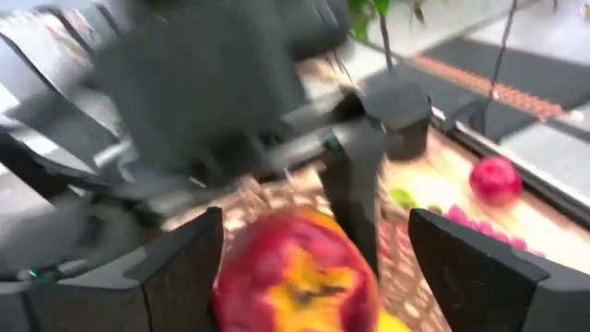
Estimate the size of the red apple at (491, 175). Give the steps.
Physical size ≈ 7.0 cm
Edge pixels: (480, 160), (510, 202)
Apparent size = √((510 − 480)² + (202 − 160)²) = 52 px
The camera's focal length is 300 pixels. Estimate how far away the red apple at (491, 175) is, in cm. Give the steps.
Distance from the camera = focal length × physical size / apparent size = 300 × 7.0 / 52 = 40.4 cm
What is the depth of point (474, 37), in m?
2.685
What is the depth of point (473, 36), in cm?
269.2
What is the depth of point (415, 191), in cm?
50.4
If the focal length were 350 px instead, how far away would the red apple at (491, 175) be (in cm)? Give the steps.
Distance from the camera = focal length × physical size / apparent size = 350 × 7.0 / 52 = 47.1 cm
